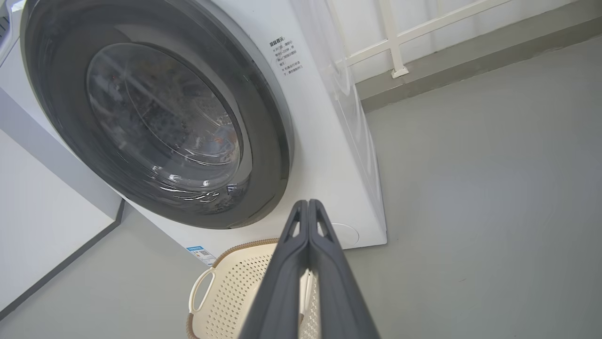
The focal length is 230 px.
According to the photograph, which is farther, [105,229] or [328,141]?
[105,229]

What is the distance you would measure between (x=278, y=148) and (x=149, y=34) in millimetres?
215

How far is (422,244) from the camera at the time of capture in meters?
0.487

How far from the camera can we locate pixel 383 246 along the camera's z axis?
525 mm

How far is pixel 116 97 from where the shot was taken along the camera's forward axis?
0.419 metres

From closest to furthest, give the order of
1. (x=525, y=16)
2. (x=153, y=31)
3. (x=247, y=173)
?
(x=153, y=31) < (x=247, y=173) < (x=525, y=16)

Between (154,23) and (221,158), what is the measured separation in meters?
0.309

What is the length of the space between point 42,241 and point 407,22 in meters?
2.276

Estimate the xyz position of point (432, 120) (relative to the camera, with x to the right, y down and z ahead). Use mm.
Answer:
(479, -173, 822)

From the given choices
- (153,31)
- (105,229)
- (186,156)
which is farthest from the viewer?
(105,229)

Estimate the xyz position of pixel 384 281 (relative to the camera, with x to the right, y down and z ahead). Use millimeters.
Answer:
(171, 229, 464)

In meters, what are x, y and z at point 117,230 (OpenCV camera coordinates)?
(-1.130, 0.383, 1.403)

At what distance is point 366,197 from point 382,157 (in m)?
0.406

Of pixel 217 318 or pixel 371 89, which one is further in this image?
pixel 371 89

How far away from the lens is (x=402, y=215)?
1.856 feet

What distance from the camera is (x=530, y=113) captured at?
63.2 centimetres

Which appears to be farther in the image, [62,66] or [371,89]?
[371,89]

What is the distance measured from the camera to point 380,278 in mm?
471

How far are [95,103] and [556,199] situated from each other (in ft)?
2.909

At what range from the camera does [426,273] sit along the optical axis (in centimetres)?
43.8

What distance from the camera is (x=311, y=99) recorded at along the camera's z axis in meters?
0.324

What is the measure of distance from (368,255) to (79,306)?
123.8 centimetres

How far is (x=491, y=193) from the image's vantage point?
50.2cm
